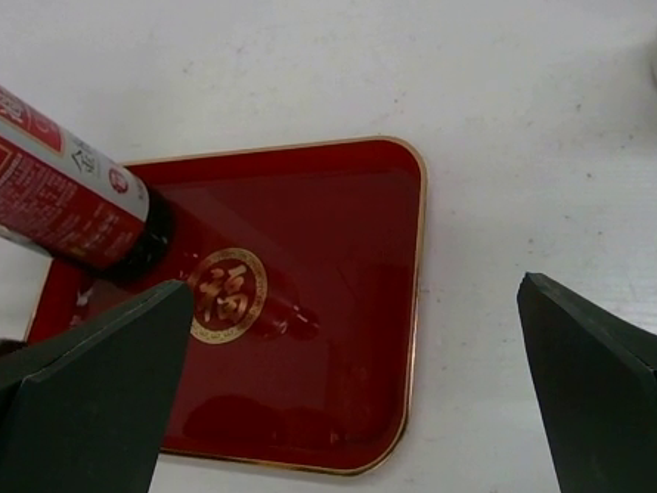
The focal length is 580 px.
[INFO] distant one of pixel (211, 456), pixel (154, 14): pixel (154, 14)
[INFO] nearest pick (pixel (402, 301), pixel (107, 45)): pixel (402, 301)
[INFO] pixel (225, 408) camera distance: 30.6 centimeters
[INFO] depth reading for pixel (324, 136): 34.7 centimeters
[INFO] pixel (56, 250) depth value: 30.8 centimeters
